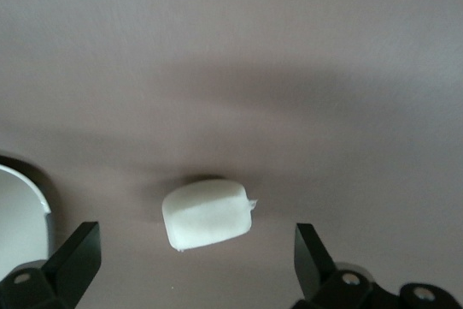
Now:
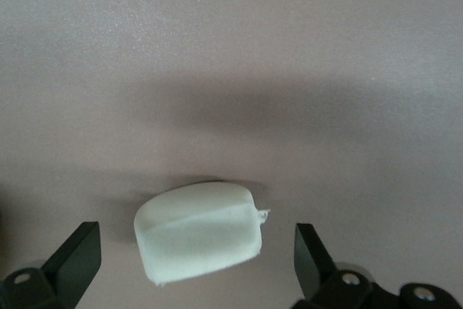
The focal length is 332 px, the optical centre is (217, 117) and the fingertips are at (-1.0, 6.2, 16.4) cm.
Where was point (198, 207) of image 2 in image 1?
[207, 197]
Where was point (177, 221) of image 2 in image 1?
[192, 207]
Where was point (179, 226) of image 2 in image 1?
[193, 211]
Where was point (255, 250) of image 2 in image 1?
[247, 228]
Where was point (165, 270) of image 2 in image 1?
[184, 241]
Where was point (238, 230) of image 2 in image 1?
[235, 214]
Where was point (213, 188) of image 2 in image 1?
[217, 184]
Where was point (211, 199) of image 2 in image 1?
[216, 192]
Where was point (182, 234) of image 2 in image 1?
[195, 216]
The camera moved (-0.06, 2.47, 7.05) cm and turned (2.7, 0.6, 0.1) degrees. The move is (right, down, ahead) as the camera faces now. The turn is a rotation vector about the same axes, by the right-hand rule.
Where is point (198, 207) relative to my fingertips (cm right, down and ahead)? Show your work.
In image 1: (207, 197)
Lens distortion: small
With the camera's turn undone = (207, 197) rotated by (-2.7, -0.6, -0.1) degrees = (204, 214)
Shift in y = 214 − 207 = 7 px, too small to triangulate
Depth ≈ 17.3 cm
Right of the camera = (x − centre x) × depth / focal length = (198 − 217) × 17.3 / 332 = -1.0 cm
Down from the camera = (y − centre y) × depth / focal length = (207 − 117) × 17.3 / 332 = 4.7 cm
From the fingertips = (right, down, depth) − fingertips = (-1.0, 4.7, 17.3) − (-1.0, 6.2, 16.4) = (0.0, -1.5, 0.9) cm
Between the fingers? maybe
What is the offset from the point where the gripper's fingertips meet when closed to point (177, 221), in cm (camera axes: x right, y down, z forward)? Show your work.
In image 1: (192, 207)
Lens distortion: small
With the camera's turn undone = (192, 207) rotated by (-2.7, -0.6, -0.1) degrees = (188, 224)
Shift in x = 188 − 177 = 11 px
Pixels from centre = 188 − 217 = -29 px
Depth = (focal length × move right − pixels from centre × move ahead) / shift = (332 × (-0.06) − (-29) × 7.05) / 11 = (-19.92 − (-204.45)) / 11 = 184.53 / 11 = 16.8 cm
Right of the camera = (x − centre x) × depth / focal length = (177 − 217) × 16.8 / 332 = -2.0 cm
Down from the camera = (y − centre y) × depth / focal length = (221 − 117) × 16.8 / 332 = 5.3 cm
From the fingertips = (right, down, depth) − fingertips = (-2.0, 5.3, 16.8) − (-1.0, 6.2, 16.4) = (-1.0, -0.9, 0.4) cm
Between the fingers? yes
